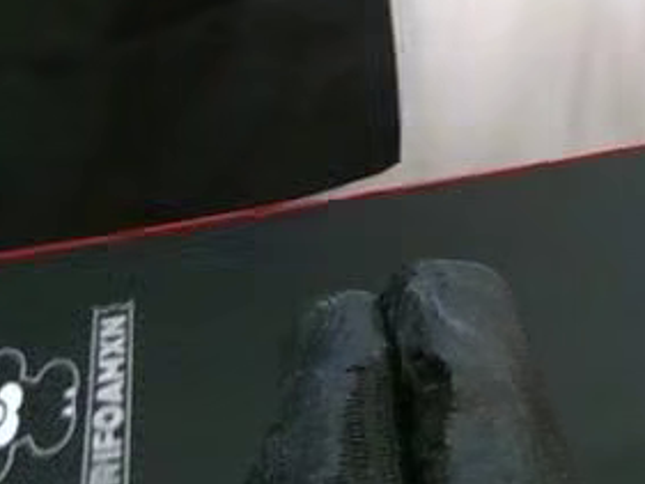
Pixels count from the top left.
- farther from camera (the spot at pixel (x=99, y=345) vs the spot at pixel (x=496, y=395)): The spot at pixel (x=99, y=345)
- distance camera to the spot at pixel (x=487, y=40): 84.4 centimetres
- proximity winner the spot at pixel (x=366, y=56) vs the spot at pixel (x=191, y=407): The spot at pixel (x=191, y=407)
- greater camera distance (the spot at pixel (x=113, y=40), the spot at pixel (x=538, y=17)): The spot at pixel (x=538, y=17)
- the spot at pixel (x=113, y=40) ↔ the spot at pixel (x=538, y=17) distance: 40.8 centimetres
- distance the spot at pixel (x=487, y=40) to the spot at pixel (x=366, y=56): 16.5 centimetres
